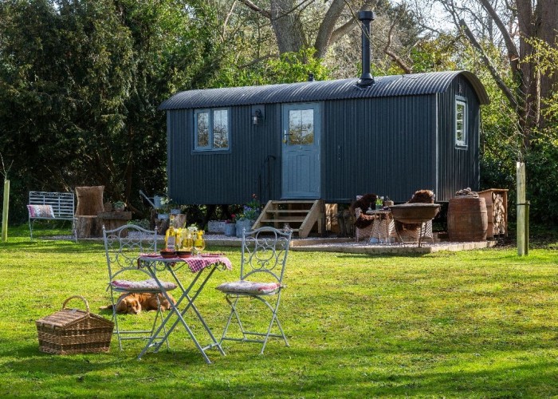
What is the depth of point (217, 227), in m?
17.984
